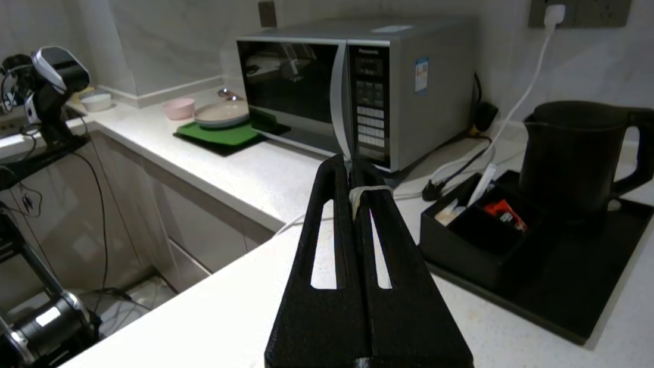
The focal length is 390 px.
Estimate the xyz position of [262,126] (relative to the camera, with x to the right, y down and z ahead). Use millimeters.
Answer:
(-173, -153, 1042)

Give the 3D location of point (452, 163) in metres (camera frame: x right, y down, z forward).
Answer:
(0.262, -0.042, 0.816)

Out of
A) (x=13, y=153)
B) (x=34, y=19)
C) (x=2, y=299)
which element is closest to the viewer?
(x=13, y=153)

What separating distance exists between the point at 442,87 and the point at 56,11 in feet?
5.343

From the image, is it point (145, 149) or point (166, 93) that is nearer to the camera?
point (145, 149)

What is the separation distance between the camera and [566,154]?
567 millimetres

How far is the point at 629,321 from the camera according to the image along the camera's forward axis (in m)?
0.471

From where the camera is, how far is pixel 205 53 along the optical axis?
5.373 feet

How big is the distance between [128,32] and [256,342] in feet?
4.415

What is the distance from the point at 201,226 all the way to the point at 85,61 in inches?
44.42

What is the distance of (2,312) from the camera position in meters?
1.009

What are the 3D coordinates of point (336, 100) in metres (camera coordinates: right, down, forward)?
(0.019, -0.165, 0.781)

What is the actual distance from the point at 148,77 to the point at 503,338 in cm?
150.6

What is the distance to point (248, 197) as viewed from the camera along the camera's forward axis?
82.0 centimetres

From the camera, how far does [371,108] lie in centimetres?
75.8

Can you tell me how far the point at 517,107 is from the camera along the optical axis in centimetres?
91.3

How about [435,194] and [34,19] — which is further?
[34,19]

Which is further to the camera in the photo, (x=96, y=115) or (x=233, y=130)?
(x=96, y=115)

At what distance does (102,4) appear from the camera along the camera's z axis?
53.45 inches

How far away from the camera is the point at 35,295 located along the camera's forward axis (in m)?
1.422

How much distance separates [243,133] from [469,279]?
2.520 feet

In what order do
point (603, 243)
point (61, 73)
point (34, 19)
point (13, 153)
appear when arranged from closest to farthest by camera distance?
point (603, 243) < point (61, 73) < point (13, 153) < point (34, 19)

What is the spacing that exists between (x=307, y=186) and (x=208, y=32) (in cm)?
110.7
